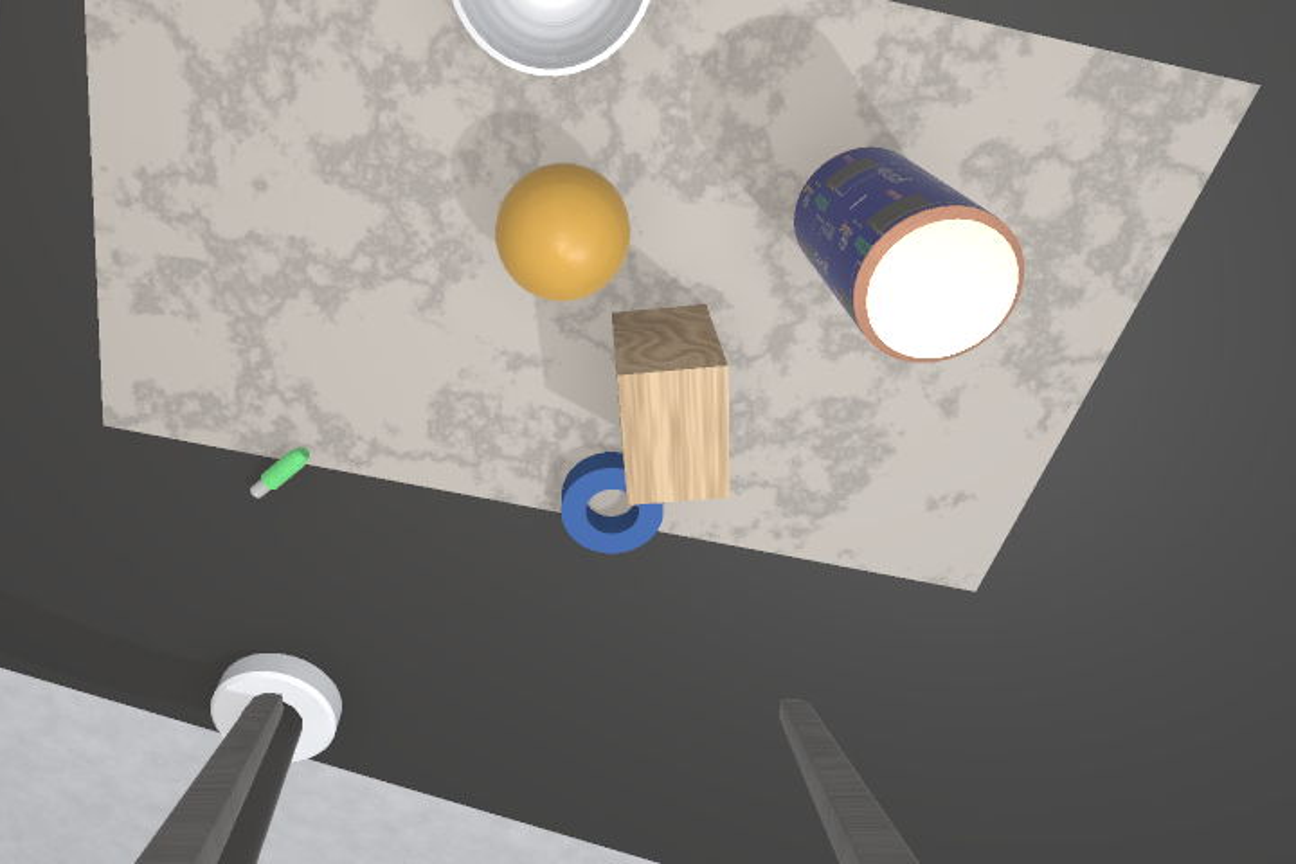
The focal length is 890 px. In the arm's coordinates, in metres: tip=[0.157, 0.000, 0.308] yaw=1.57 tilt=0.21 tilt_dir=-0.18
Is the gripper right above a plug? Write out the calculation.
Plug: at (281, 472)
Spot straight below the gripper: (561, 209)
Error right in the image ~ -0.168 m
Error up in the image ~ -0.175 m
Image right, in the arm's axes = (cos(yaw), sin(yaw)) = (cos(1.57), sin(1.57)) = (0.001, 1.000)
Image up, in the arm's axes = (-sin(yaw), cos(yaw)) = (-1.000, 0.001)
Move = error right * image right + error up * image up = -0.168 * (0.001, 1.000) + (-0.175) * (-1.000, 0.001) = (0.175, -0.168) m
Target = tip + move = (0.157, 0.000) + (0.175, -0.168) = (0.332, -0.168) m
Distance to move = sqrt(0.175**2 + (-0.168)**2) = 0.243 m
Lined up (within 0.02 m)? 0.243 >= 0.02, so no
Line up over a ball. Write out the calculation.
Ball: at (562, 231)
Spot straight below the gripper: (561, 209)
Error right in the image ~ 0.000 m
Error up in the image ~ -0.009 m
Image right, in the arm's axes = (cos(yaw), sin(yaw)) = (cos(1.57), sin(1.57)) = (0.001, 1.000)
Image up, in the arm's axes = (-sin(yaw), cos(yaw)) = (-1.000, 0.001)
Move = error right * image right + error up * image up = 0.000 * (0.001, 1.000) + (-0.009) * (-1.000, 0.001) = (0.009, 0.000) m
Target = tip + move = (0.157, 0.000) + (0.009, 0.000) = (0.166, 0.000) m
Distance to move = sqrt(0.009**2 + 0.000**2) = 0.009 m
Lined up to begin with (within 0.02 m)? 0.009 < 0.02, so yes
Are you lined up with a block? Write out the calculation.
Block: at (672, 404)
Spot straight below the gripper: (561, 209)
Error right in the image ~ 0.055 m
Error up in the image ~ -0.087 m
Image right, in the arm's axes = (cos(yaw), sin(yaw)) = (cos(1.57), sin(1.57)) = (0.001, 1.000)
Image up, in the arm's axes = (-sin(yaw), cos(yaw)) = (-1.000, 0.001)
Move = error right * image right + error up * image up = 0.055 * (0.001, 1.000) + (-0.087) * (-1.000, 0.001) = (0.087, 0.055) m
Target = tip + move = (0.157, 0.000) + (0.087, 0.055) = (0.244, 0.055) m
Distance to move = sqrt(0.087**2 + 0.055**2) = 0.103 m
Lined up (within 0.02 m)? 0.103 >= 0.02, so no
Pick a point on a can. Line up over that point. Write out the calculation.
Can: at (908, 254)
Spot straight below the gripper: (561, 209)
Error right in the image ~ 0.136 m
Error up in the image ~ 0.000 m
Image right, in the arm's axes = (cos(yaw), sin(yaw)) = (cos(1.57), sin(1.57)) = (0.001, 1.000)
Image up, in the arm's axes = (-sin(yaw), cos(yaw)) = (-1.000, 0.001)
Move = error right * image right + error up * image up = 0.136 * (0.001, 1.000) + 0.000 * (-1.000, 0.001) = (0.000, 0.136) m
Target = tip + move = (0.157, 0.000) + (0.000, 0.136) = (0.157, 0.136) m
Distance to move = sqrt(0.000**2 + 0.136**2) = 0.136 m
Lined up to begin with (within 0.02 m)? 0.136 >= 0.02, so no
